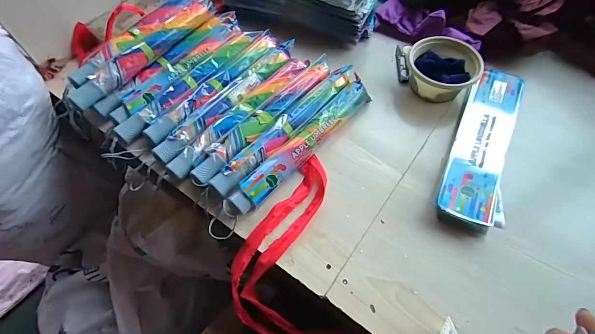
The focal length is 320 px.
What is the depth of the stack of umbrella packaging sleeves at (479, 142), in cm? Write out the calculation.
Edges: (492, 69), (467, 228)
Physical size ≈ 28.8 cm
Apparent size = √((492 - 467)² + (228 - 69)²) = 161 px
Depth = focal length × physical size / apparent size = 320 × 28.8 / 161 = 57.2 cm
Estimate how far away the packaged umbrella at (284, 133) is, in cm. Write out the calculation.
Edges: (214, 189), (347, 65)
Physical size ≈ 33.2 cm
Apparent size = √((347 - 214)² + (189 - 65)²) = 182 px
Depth = focal length × physical size / apparent size = 320 × 33.2 / 182 = 58.4 cm
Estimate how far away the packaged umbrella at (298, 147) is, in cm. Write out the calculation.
Edges: (235, 207), (365, 88)
Physical size ≈ 31.7 cm
Apparent size = √((365 - 235)² + (207 - 88)²) = 176 px
Depth = focal length × physical size / apparent size = 320 × 31.7 / 176 = 57.6 cm
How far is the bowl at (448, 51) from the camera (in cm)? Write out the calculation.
Edges: (406, 65), (484, 65)
Physical size ≈ 15.4 cm
Apparent size = 484 - 406 = 78 px
Depth = focal length × physical size / apparent size = 320 × 15.4 / 78 = 63.2 cm
